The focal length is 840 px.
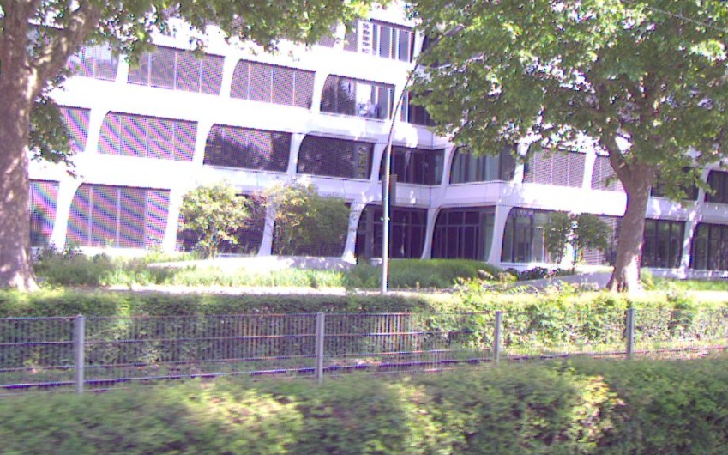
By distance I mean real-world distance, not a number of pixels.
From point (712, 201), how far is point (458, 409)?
61738 millimetres

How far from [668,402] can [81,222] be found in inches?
1508

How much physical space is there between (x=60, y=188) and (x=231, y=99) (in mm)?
10485

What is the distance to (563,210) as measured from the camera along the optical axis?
44.6 meters

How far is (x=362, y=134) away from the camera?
50424mm

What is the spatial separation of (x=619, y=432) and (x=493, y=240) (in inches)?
1728

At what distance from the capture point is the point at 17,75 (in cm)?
2053

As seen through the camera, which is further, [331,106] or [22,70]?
[331,106]

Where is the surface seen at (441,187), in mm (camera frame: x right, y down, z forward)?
(4527, -2324, 52246)

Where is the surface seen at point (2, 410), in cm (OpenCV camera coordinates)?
(-325, 157, 722)

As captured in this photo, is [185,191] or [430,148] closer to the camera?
[185,191]

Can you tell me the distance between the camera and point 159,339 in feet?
35.6

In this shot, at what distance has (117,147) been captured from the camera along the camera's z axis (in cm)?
4141

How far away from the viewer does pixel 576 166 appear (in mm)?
53202

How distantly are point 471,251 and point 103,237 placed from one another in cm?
2256

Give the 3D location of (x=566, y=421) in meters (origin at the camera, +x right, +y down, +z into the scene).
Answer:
(1.11, 1.04, 4.81)

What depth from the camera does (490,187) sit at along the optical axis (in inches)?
1923

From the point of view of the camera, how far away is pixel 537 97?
29330 millimetres

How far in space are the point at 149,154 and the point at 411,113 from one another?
57.7ft

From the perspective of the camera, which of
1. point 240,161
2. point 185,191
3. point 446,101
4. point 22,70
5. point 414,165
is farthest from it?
point 414,165

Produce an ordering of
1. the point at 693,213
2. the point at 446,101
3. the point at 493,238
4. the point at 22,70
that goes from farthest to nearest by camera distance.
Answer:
1. the point at 693,213
2. the point at 493,238
3. the point at 446,101
4. the point at 22,70

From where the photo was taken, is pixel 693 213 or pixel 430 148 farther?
pixel 693 213

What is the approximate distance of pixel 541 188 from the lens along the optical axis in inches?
2008
